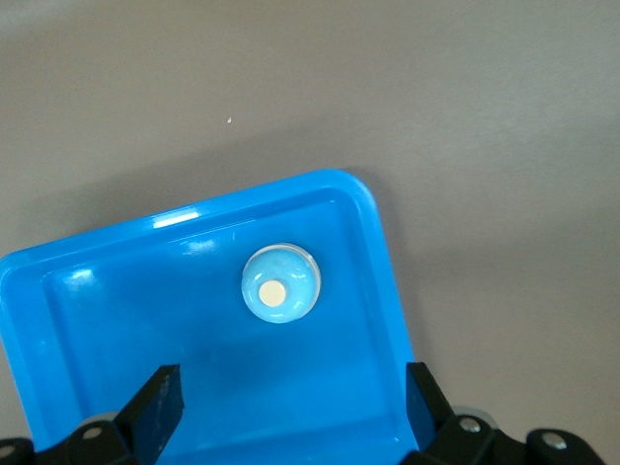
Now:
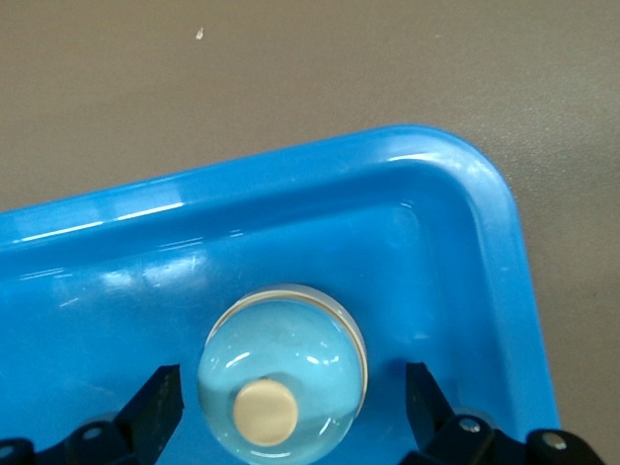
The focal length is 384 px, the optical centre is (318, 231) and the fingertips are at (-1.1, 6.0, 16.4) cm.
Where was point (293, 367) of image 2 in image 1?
[283, 275]
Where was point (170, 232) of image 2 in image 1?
[221, 221]
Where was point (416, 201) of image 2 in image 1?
[335, 201]
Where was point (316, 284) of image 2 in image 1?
[293, 242]
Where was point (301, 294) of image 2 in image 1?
[286, 246]
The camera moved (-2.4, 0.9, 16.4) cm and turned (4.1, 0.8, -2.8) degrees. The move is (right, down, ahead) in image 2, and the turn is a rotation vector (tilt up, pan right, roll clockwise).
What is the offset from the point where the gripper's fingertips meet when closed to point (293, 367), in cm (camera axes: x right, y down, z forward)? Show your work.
In image 1: (283, 275)
Lens distortion: small
Corrected for the turn = (283, 275) rotated by (-4.1, -0.8, 2.8) degrees = (274, 301)
Disparity in y = 301 − 367 = -66 px
Pixels from centre = 301 − 231 = 70 px
Depth = (focal length × move down − pixels from centre × move ahead) / disparity = (384 × 0.9 − 70 × 16.4) / (-66) = (345.6 − 1148) / (-66) = -802.4 / (-66) = 12.2 cm
Right of the camera = (x − centre x) × depth / focal length = (293 − 318) × 12.2 / 384 = -0.8 cm
Down from the camera = (y − centre y) × depth / focal length = (367 − 231) × 12.2 / 384 = 4.3 cm
Offset = (right, down, depth) − fingertips = (-0.8, 4.3, 12.2) − (-1.1, 6.0, 16.4) = (0.3, -1.7, -4.2) cm
Between the fingers? no
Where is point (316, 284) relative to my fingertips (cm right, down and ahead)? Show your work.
In image 1: (293, 242)
Lens distortion: small, but the parallax is too slight for a reliable depth
Estimated depth ≈ 15.6 cm
Right of the camera = (x − centre x) × depth / focal length = (316 − 318) × 15.6 / 384 = -0.1 cm
Down from the camera = (y − centre y) × depth / focal length = (284 − 231) × 15.6 / 384 = 2.2 cm
Offset = (right, down, depth) − fingertips = (-0.1, 2.2, 15.6) − (-1.1, 6.0, 16.4) = (1.0, -3.8, -0.8) cm
Between the fingers? no
